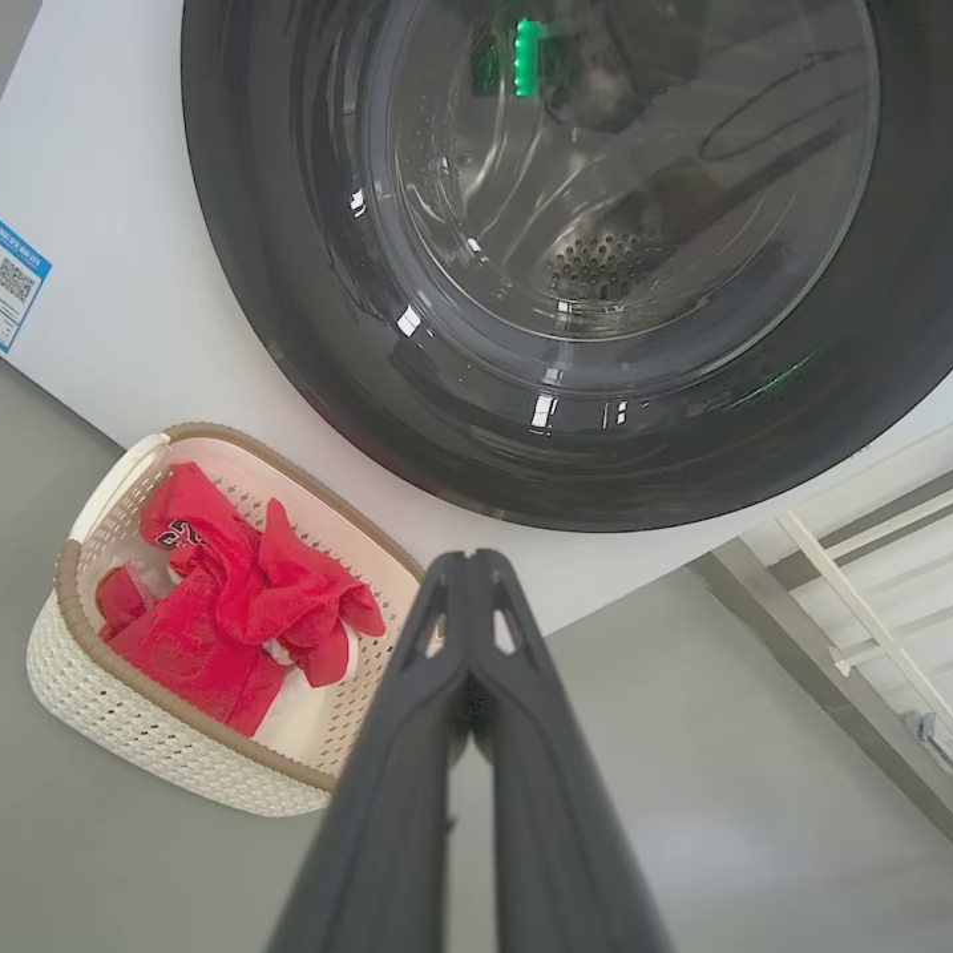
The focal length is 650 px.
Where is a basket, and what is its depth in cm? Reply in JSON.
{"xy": [270, 772], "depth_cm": 39.9}
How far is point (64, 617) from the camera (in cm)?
35.5
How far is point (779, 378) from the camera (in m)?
0.42
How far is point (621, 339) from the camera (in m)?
0.47
